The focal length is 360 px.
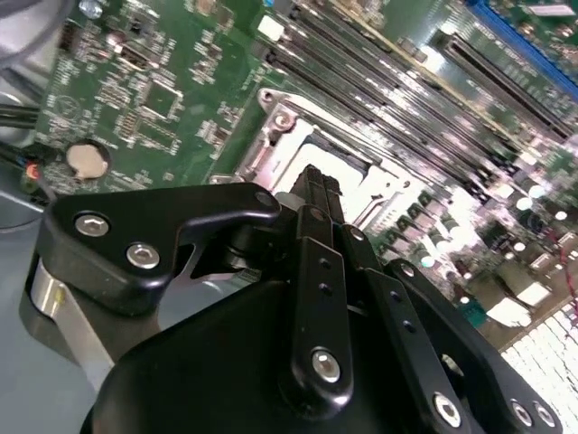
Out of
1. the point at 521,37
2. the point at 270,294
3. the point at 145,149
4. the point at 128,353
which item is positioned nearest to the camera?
the point at 128,353

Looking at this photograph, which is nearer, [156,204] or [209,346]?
[209,346]

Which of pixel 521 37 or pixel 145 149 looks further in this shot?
pixel 145 149

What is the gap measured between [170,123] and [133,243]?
0.13m

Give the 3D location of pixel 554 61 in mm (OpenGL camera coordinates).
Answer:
(123, 71, -163)

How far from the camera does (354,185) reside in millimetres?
202

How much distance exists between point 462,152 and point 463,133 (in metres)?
0.01

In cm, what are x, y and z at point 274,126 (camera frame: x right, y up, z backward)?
(-0.7, 4.6, -18.5)

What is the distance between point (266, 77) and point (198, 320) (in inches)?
5.53

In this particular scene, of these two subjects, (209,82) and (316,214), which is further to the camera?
(209,82)

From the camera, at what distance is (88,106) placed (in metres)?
0.18

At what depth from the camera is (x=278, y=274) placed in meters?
0.10

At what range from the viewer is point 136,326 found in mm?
69

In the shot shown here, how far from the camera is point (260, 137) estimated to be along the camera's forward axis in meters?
0.19

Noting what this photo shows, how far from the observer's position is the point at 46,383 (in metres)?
0.28

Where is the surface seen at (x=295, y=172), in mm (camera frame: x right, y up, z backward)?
(4, 23, -195)

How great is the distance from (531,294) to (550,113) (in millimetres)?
109

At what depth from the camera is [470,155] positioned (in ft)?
0.65

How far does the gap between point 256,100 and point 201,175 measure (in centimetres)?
5.3

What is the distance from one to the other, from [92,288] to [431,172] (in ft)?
0.61

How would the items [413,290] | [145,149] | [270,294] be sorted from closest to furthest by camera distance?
[270,294]
[413,290]
[145,149]

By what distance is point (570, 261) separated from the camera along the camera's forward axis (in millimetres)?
220

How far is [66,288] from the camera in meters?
0.07
